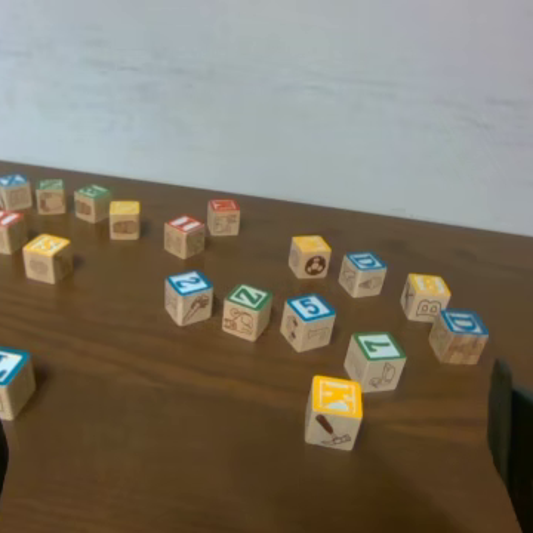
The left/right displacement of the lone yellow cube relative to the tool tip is 57 mm to the right.
